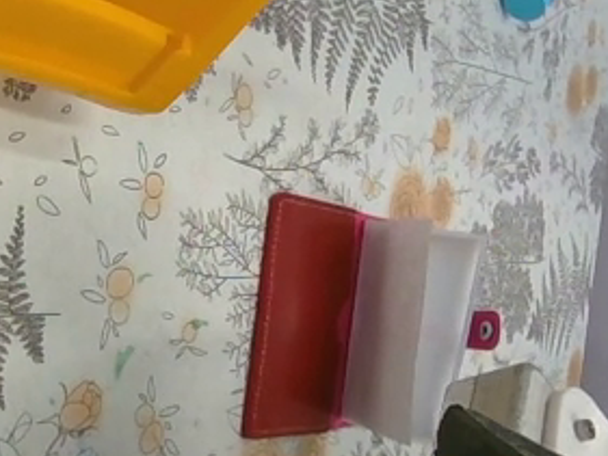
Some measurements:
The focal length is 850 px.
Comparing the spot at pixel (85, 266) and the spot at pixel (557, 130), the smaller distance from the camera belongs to the spot at pixel (85, 266).
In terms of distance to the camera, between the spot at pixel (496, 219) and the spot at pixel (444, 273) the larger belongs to the spot at pixel (496, 219).
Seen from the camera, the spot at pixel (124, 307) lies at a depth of 28.7 cm.
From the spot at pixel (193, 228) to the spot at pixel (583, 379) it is 60.2 cm.
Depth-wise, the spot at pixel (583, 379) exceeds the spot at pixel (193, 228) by 50.1 cm.
